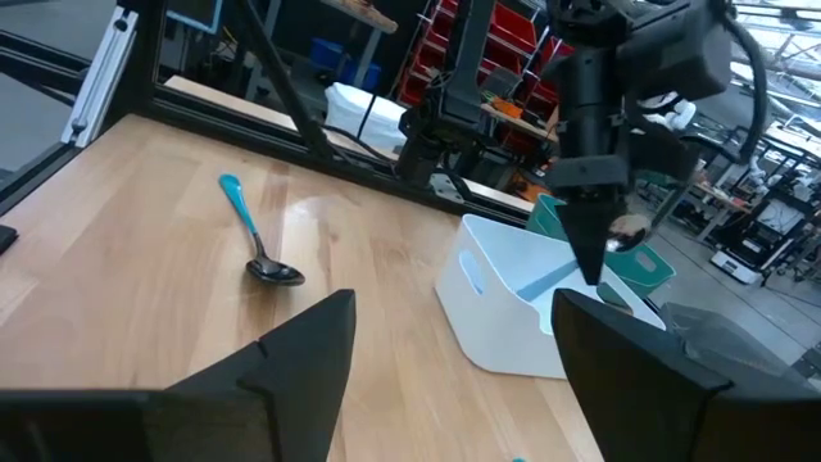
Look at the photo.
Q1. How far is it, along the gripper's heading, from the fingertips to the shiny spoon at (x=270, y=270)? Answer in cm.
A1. Roughly 19.7 cm.

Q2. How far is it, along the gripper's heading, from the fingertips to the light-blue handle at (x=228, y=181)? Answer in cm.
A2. Roughly 32.7 cm.

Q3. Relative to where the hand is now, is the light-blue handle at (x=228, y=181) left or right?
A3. Left.

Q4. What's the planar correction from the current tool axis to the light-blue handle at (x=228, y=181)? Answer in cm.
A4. 20.4 cm left / 4.6 cm down.

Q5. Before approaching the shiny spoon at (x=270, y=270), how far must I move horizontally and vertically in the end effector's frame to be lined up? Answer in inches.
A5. 4.9 in left / 3.4 in down.

